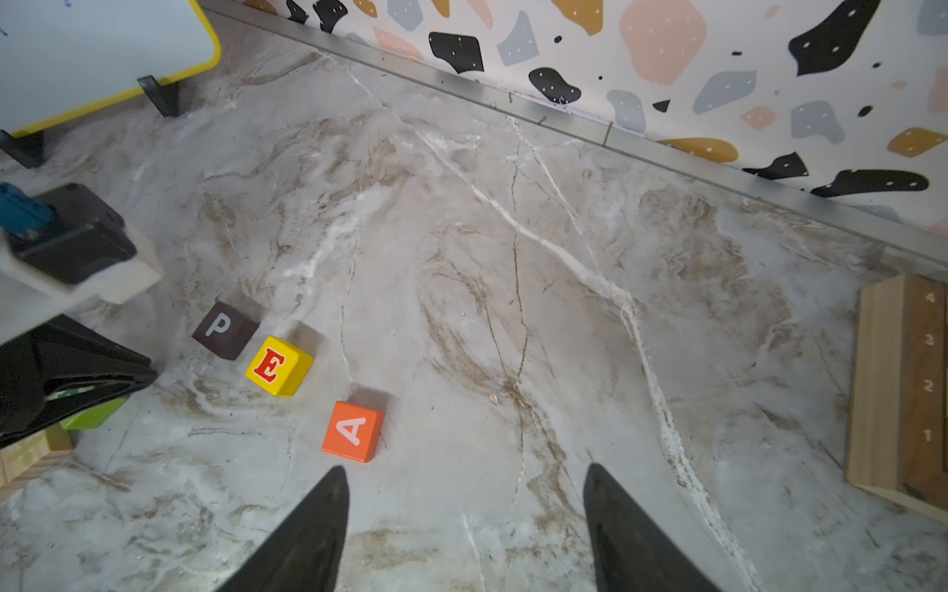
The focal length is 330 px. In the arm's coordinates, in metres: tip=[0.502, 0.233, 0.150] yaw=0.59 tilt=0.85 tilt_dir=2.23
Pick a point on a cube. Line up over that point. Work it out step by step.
Cube: at (225, 329)
Where the gripper would land: (483, 457)
Gap right in the image ≈ -0.182 m
Gap up in the image ≈ 0.075 m
Image right, in the arm's axes = (cos(yaw), sin(yaw)) = (cos(0.59), sin(0.59)) = (0.831, 0.556)
Image up, in the arm's axes = (-sin(yaw), cos(yaw)) = (-0.556, 0.831)
Move = gap right × image right + gap up × image up = -0.182 × (0.831, 0.556) + 0.075 × (-0.556, 0.831) = (-0.193, -0.039) m
Target = tip + move = (0.502, 0.233) + (-0.193, -0.039) = (0.309, 0.194) m
Distance to move = √((-0.193)² + (-0.039)²) = 0.197 m
Lined up before moving (within 0.02 m)? 0.197 ≥ 0.02, so no
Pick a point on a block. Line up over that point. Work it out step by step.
Block: at (281, 362)
Where the gripper would land: (483, 457)
Gap right in the image ≈ -0.134 m
Gap up in the image ≈ 0.052 m
Image right, in the arm's axes = (cos(yaw), sin(yaw)) = (cos(0.59), sin(0.59)) = (0.831, 0.556)
Image up, in the arm's axes = (-sin(yaw), cos(yaw)) = (-0.556, 0.831)
Move = gap right × image right + gap up × image up = -0.134 × (0.831, 0.556) + 0.052 × (-0.556, 0.831) = (-0.140, -0.031) m
Target = tip + move = (0.502, 0.233) + (-0.140, -0.031) = (0.362, 0.202) m
Distance to move = √((-0.140)² + (-0.031)²) = 0.143 m
Lined up before moving (within 0.02 m)? 0.143 ≥ 0.02, so no
